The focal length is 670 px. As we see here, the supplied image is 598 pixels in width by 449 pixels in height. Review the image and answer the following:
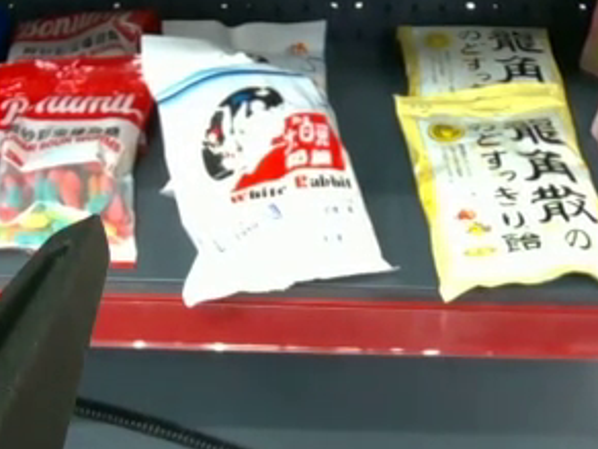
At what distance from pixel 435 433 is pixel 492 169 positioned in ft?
1.120

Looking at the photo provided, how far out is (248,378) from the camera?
71.4 centimetres

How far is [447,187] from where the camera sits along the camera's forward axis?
421 millimetres

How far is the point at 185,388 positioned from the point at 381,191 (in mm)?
373

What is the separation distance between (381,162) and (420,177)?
0.032 meters

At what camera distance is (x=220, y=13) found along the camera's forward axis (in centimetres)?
54.7

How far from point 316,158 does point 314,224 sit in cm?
4.2

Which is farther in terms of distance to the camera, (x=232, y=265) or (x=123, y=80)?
(x=123, y=80)

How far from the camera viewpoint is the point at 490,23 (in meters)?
0.540

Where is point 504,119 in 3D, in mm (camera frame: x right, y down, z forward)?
(140, -70, 464)

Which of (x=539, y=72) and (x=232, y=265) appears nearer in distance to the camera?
(x=232, y=265)

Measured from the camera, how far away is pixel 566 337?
15.44 inches

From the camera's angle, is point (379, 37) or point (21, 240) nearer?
point (21, 240)

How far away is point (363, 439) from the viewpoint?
66.1 cm

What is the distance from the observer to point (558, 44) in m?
0.537

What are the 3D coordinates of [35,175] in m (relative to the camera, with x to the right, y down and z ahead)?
(-0.162, -0.029, 0.423)

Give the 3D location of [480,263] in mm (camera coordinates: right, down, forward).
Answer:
(103, 23, 382)

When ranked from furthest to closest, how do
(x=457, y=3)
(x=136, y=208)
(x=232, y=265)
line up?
(x=457, y=3) → (x=136, y=208) → (x=232, y=265)

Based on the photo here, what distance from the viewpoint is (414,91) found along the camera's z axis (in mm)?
492

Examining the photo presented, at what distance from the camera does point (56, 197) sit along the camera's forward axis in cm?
41.6

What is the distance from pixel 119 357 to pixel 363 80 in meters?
0.419

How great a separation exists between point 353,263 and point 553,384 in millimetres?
421

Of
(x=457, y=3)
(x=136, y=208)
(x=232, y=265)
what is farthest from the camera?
(x=457, y=3)
